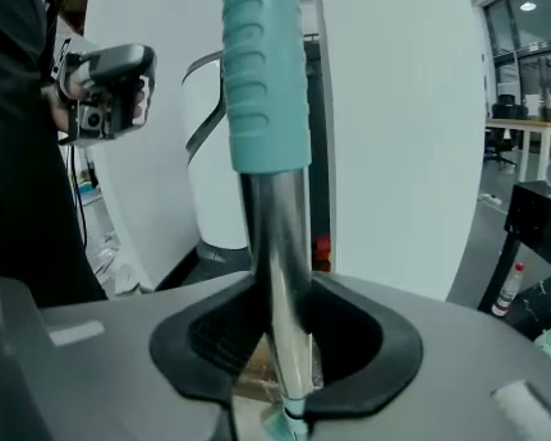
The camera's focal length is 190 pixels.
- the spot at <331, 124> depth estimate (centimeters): 18.1
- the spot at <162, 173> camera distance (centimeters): 93.6
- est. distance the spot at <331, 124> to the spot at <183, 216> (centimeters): 109.1
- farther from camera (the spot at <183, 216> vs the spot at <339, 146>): spot at <183, 216>
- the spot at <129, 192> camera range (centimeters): 78.0
